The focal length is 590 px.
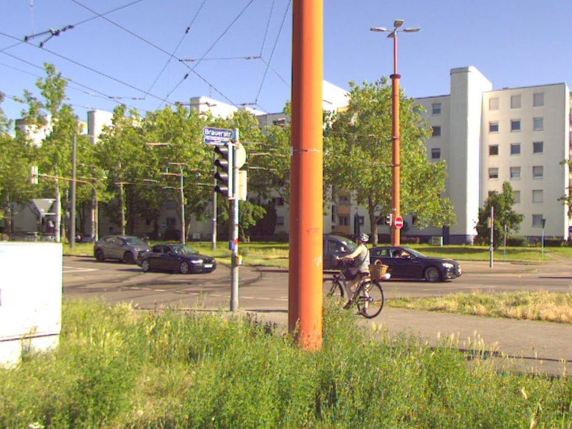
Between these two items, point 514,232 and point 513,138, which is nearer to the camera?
point 514,232

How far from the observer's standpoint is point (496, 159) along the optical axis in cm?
7100

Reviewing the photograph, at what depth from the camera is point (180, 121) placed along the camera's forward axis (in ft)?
179

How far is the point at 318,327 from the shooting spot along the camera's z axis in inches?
299

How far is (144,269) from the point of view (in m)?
28.2

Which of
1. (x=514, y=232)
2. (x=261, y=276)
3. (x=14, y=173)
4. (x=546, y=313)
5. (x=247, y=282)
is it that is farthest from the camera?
(x=14, y=173)

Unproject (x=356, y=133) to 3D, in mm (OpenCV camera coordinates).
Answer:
(6571, -7171, 54833)

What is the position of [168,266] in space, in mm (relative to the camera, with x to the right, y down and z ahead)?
(-5601, 2394, 29184)

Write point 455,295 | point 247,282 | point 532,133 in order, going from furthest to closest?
point 532,133, point 247,282, point 455,295

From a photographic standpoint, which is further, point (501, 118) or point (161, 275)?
point (501, 118)

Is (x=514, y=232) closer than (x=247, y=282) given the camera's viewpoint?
No

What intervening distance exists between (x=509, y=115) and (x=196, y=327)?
6989 centimetres

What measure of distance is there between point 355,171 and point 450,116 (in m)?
24.5

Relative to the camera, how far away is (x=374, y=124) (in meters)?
53.4

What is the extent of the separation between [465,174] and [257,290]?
186 feet

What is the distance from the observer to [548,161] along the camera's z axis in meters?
67.7

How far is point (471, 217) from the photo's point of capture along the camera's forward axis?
200ft

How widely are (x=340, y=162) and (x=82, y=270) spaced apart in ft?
95.2

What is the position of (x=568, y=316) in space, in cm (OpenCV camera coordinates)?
(534, 185, 1080)

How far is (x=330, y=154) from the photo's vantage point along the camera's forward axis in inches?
2109

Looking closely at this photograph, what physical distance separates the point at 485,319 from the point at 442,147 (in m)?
67.1

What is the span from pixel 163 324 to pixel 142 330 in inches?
18.5

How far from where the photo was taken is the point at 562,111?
67234mm
